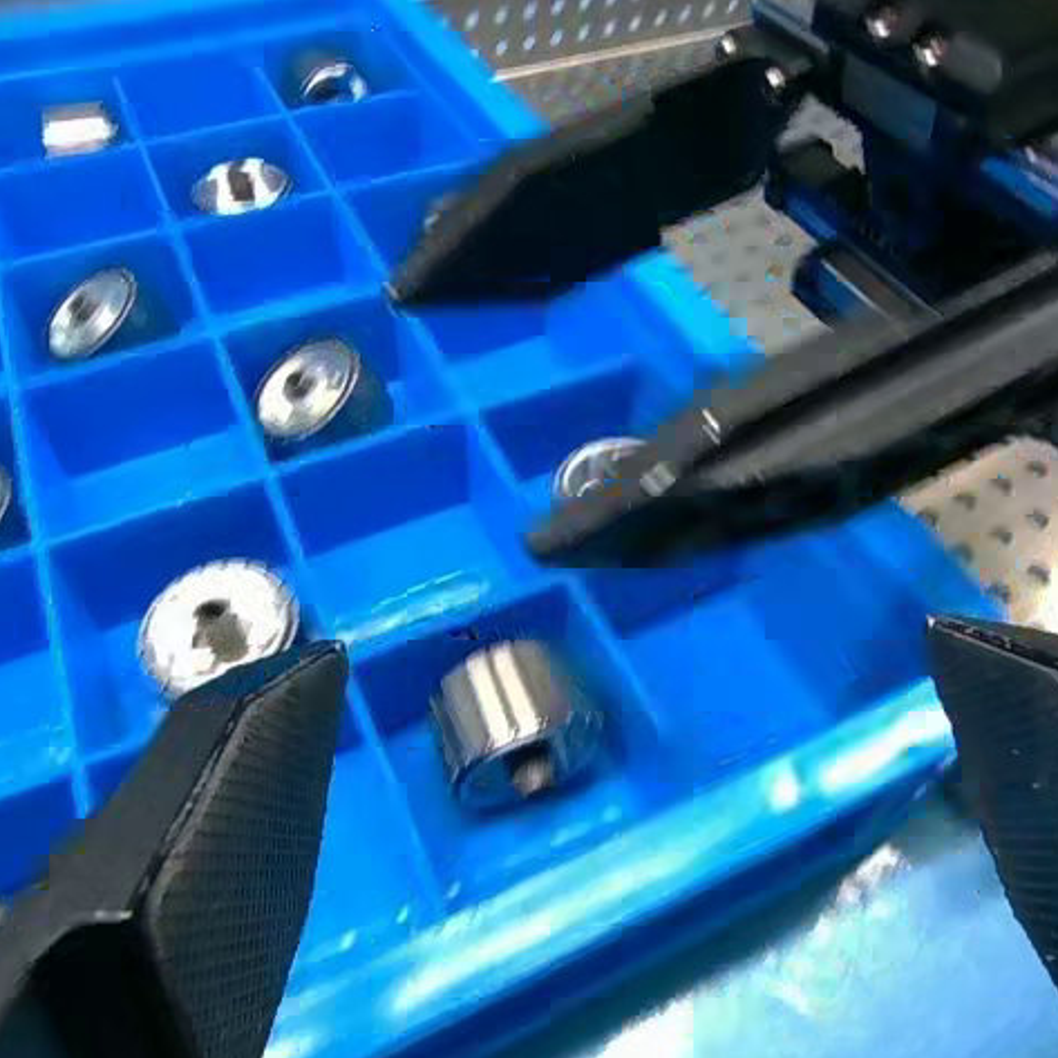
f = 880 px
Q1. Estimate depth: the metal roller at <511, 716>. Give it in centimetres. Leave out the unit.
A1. 19.7

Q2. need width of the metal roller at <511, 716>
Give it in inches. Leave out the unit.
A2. 1.5

